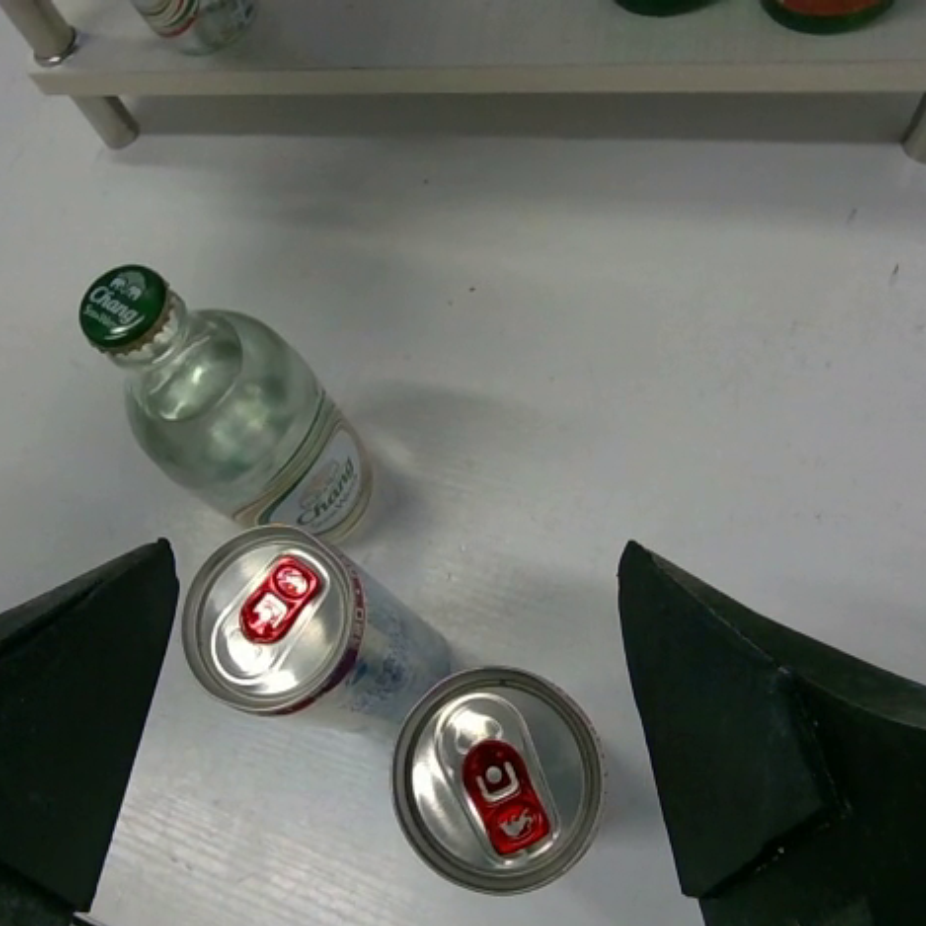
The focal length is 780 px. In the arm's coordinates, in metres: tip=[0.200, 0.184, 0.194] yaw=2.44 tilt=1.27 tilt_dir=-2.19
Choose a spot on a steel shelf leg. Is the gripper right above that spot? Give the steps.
Steel shelf leg: pixel (52, 38)
Spot straight below the gripper: (525, 682)
Offset right in the picture ≈ -0.234 m
Offset up in the picture ≈ 0.338 m
Picture right, in the arm's axes = (cos(yaw), sin(yaw)) = (cos(2.44), sin(2.44)) = (-0.764, 0.645)
Picture up, in the arm's axes = (-sin(yaw), cos(yaw)) = (-0.645, -0.764)
Move = offset right × picture right + offset up × picture up = -0.234 × (-0.764, 0.645) + 0.338 × (-0.645, -0.764) = (-0.039, -0.409) m
Goal = tip + move = (0.200, 0.184) + (-0.039, -0.409) = (0.161, -0.225) m
Distance to move = √((-0.039)² + (-0.409)²) = 0.411 m
Lined up (within 0.02 m)? 0.411 ≥ 0.02, so no
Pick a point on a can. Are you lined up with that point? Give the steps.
Can: pixel (498, 774)
Spot straight below the gripper: (525, 682)
Offset right in the picture ≈ 0.010 m (measured in the arm's xy plane; from this camera angle, the point appears left of the landing spot)
Offset up in the picture ≈ -0.037 m
Picture right, in the arm's axes = (cos(yaw), sin(yaw)) = (cos(2.44), sin(2.44)) = (-0.764, 0.645)
Picture up, in the arm's axes = (-sin(yaw), cos(yaw)) = (-0.645, -0.764)
Move = offset right × picture right + offset up × picture up = 0.010 × (-0.764, 0.645) + (-0.037) × (-0.645, -0.764) = (0.016, 0.035) m
Goal = tip + move = (0.200, 0.184) + (0.016, 0.035) = (0.216, 0.219) m
Distance to move = √(0.016² + 0.035²) = 0.038 m
Lined up (within 0.02 m)? 0.038 ≥ 0.02, so no
